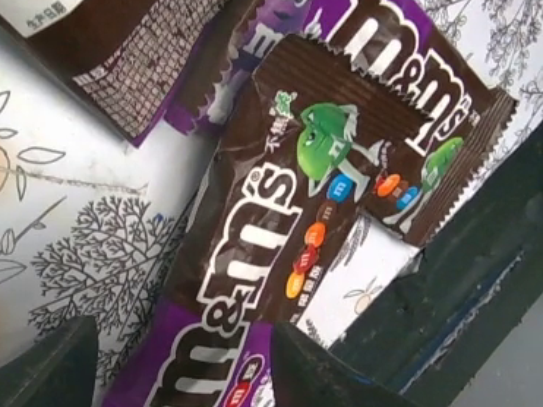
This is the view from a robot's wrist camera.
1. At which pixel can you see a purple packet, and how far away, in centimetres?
(183,403), 14.9 centimeters
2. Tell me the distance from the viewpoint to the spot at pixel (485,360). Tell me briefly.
About 33.1 centimeters from the camera.
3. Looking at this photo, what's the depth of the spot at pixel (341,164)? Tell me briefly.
16.3 centimeters from the camera.
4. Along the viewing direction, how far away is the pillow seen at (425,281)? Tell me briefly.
No pillow in view, so I can't say.
